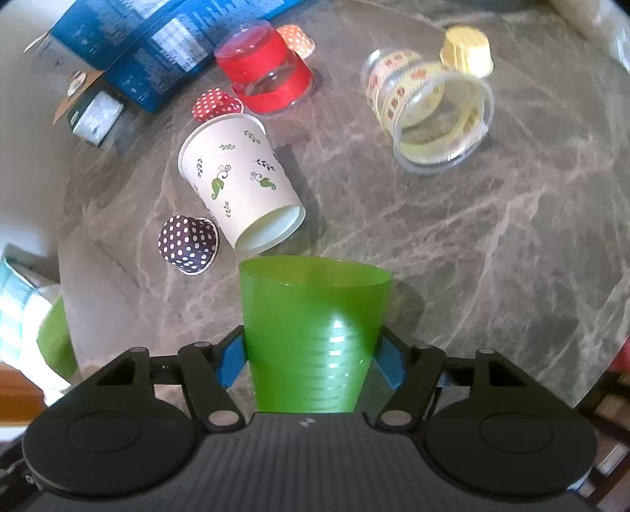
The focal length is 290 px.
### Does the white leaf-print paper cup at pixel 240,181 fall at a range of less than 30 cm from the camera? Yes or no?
Yes.

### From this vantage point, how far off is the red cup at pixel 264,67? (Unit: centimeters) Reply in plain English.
From the viewpoint of this photo, the red cup at pixel 264,67 is 19.7 cm away.

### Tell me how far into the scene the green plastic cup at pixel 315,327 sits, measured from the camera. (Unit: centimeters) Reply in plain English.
The green plastic cup at pixel 315,327 is at a depth of 9.7 cm.

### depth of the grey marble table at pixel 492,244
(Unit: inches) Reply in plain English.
Measured from the camera, the grey marble table at pixel 492,244 is 6.3 in away.

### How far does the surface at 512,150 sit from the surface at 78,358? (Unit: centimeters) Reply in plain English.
The real-world distance between the surface at 78,358 and the surface at 512,150 is approximately 51.6 cm.

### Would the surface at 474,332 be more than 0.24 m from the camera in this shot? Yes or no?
No.

